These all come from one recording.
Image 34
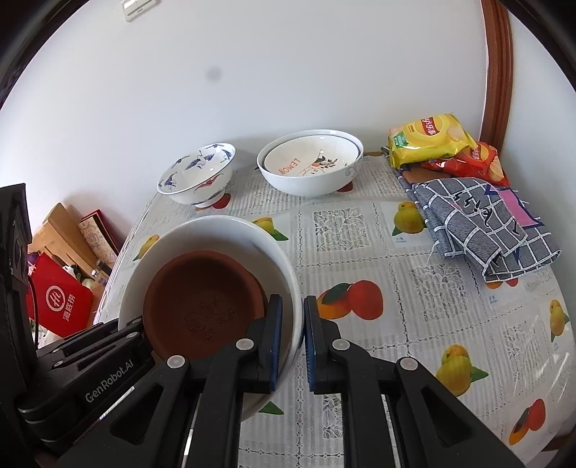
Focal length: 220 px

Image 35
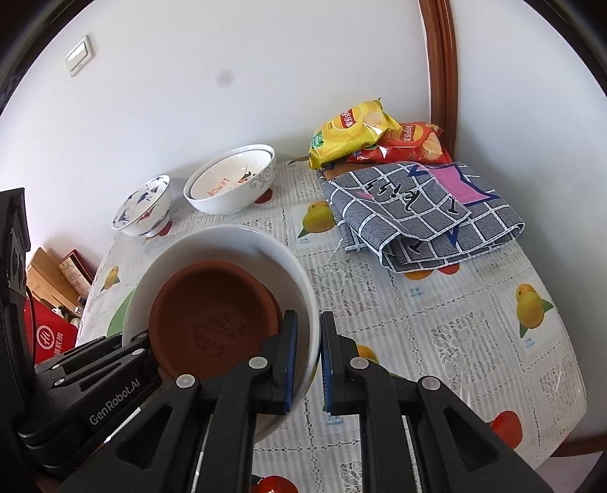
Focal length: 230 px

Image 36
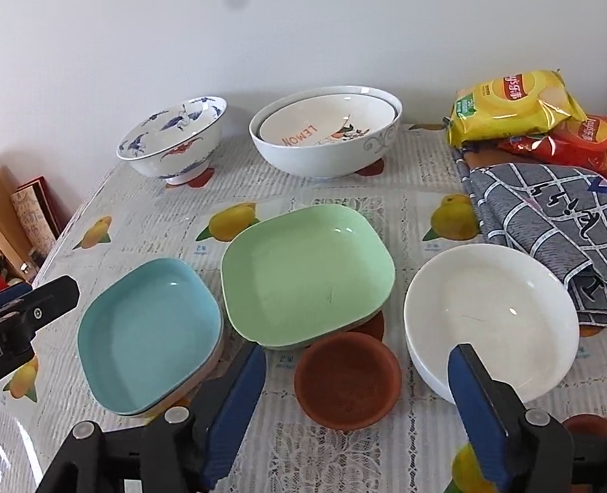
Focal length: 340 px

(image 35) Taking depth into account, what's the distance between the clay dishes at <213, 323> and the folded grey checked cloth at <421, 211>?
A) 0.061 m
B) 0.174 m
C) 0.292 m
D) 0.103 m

C

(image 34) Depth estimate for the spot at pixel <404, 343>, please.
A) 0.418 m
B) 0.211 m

B

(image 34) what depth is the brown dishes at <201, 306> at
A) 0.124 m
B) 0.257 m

A

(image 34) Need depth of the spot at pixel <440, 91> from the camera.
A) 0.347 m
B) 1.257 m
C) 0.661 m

A

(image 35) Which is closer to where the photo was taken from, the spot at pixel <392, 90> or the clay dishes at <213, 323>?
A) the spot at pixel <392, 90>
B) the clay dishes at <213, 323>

B

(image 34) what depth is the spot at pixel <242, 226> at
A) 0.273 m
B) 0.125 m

B

